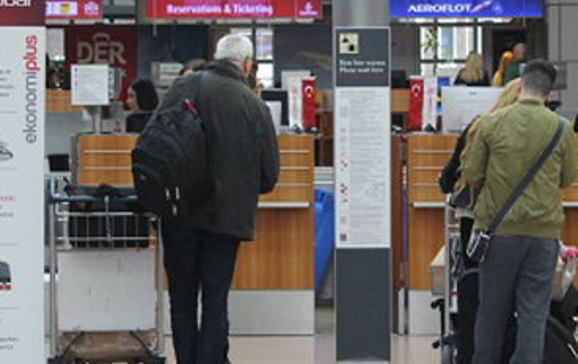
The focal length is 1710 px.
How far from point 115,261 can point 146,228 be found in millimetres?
216

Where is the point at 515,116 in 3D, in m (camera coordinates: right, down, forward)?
(1.00, -0.29, 7.58)

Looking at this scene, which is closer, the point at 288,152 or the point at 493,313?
the point at 493,313

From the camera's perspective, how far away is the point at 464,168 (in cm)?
774

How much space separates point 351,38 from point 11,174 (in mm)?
2229

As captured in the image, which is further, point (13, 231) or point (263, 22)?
point (263, 22)

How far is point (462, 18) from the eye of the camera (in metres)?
26.2

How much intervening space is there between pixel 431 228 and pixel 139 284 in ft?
9.66

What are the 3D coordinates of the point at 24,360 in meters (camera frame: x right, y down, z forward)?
(-1.07, 0.72, 6.93)

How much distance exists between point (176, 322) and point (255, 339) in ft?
8.39

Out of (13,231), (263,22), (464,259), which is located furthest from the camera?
(263,22)

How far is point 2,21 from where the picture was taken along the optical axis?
6935mm

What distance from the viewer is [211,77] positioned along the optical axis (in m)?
7.72

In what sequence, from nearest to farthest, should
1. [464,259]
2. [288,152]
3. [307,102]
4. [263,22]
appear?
1. [464,259]
2. [288,152]
3. [307,102]
4. [263,22]

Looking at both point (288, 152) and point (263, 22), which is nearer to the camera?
point (288, 152)

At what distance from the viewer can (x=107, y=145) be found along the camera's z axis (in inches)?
408

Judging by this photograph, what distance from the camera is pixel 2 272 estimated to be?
693 cm

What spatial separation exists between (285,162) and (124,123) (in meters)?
4.41

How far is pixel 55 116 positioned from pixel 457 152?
9403 millimetres

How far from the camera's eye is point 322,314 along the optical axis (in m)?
11.1

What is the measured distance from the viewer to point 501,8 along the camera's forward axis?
85.3ft

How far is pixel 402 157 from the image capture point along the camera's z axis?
34.1 ft

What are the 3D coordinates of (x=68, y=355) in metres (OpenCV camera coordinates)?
(-1.01, 0.79, 7.80)
